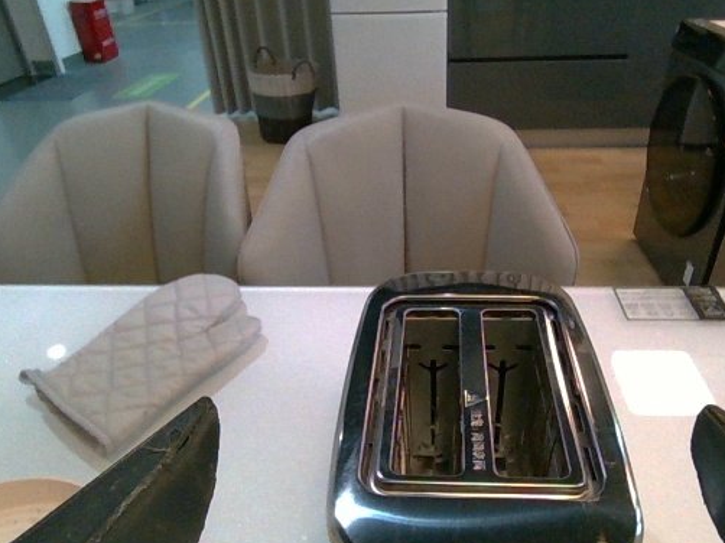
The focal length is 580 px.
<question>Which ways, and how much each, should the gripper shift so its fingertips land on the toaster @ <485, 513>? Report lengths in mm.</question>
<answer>right: 28 millimeters, down: 150 millimeters, forward: 102 millimeters</answer>
